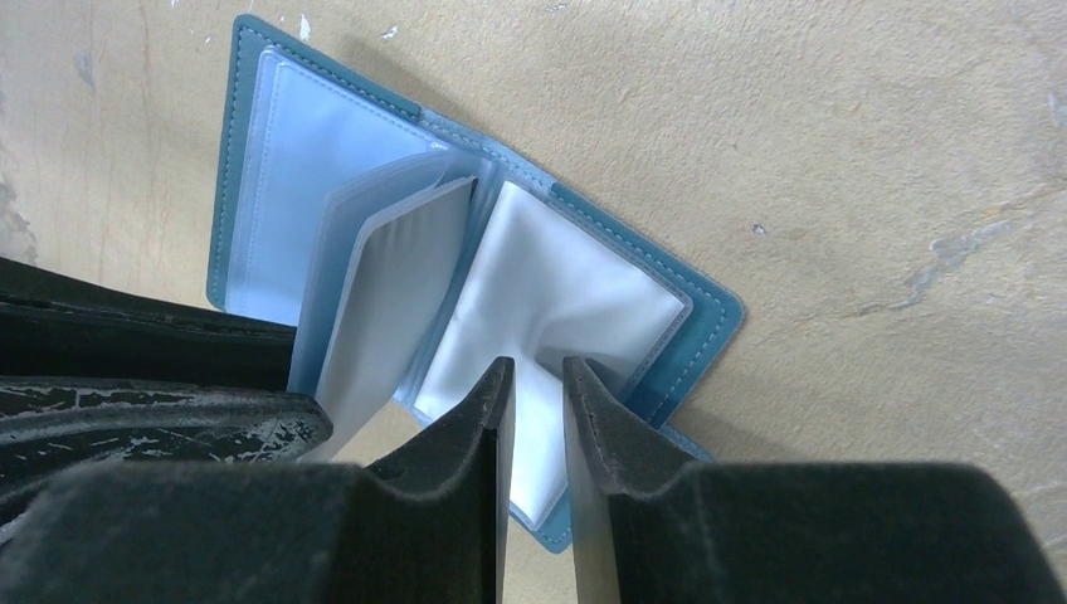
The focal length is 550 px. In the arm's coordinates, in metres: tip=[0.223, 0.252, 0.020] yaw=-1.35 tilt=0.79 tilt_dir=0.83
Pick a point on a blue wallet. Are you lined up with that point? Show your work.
Blue wallet: at (405, 244)
Going straight down, the gripper lands at: (548, 360)
Offset right in the image ≈ -0.016 m
Offset up in the image ≈ 0.036 m
Image right, in the arm's axes = (cos(yaw), sin(yaw)) = (cos(-1.35), sin(-1.35)) = (0.219, -0.976)
Image up, in the arm's axes = (-sin(yaw), cos(yaw)) = (0.976, 0.219)
Move = offset right × image right + offset up × image up = -0.016 × (0.219, -0.976) + 0.036 × (0.976, 0.219) = (0.032, 0.024) m
New position = tip + move = (0.223, 0.252) + (0.032, 0.024) = (0.255, 0.276) m
Distance to move = √(0.032² + 0.024²) = 0.040 m
Lined up (within 0.02 m)? 0.040 ≥ 0.02, so no
